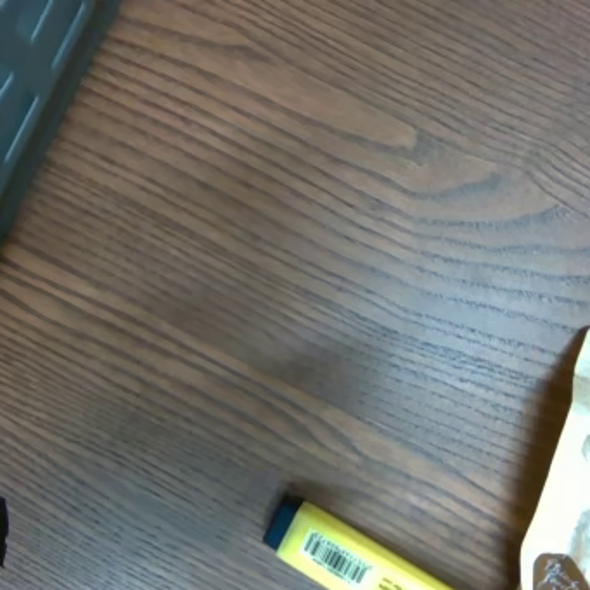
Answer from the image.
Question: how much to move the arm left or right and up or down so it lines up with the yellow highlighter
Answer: right by 0.007 metres and down by 0.111 metres

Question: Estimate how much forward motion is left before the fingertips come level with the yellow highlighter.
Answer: 0.090 metres

